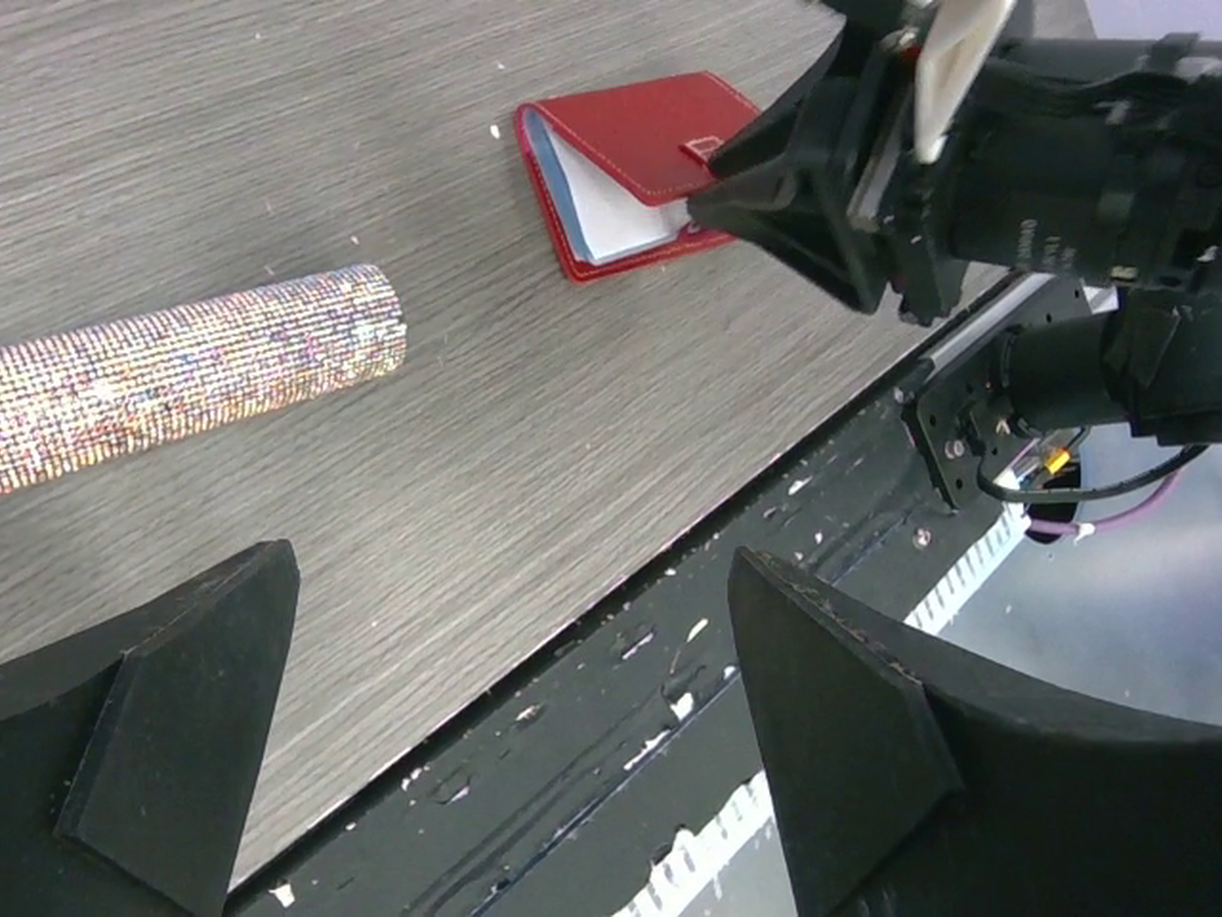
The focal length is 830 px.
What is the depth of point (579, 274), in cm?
34.5
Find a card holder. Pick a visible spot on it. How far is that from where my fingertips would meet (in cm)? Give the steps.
Where the fingertips would meet: at (506, 562), depth ≈ 14.9 cm
Card holder: at (617, 144), depth ≈ 32.0 cm
Forward = object depth − fingertip depth = 32.0 − 14.9 = 17.1 cm
Right of the fingertips ≈ 3.9 cm
Down from the fingertips ≈ -14.1 cm
Straight-line distance = √(forward² + right² + down²) = √(17.1² + 3.9² + (-14.1)²) = 22.5 cm
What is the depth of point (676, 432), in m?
0.372
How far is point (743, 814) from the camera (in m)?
0.370
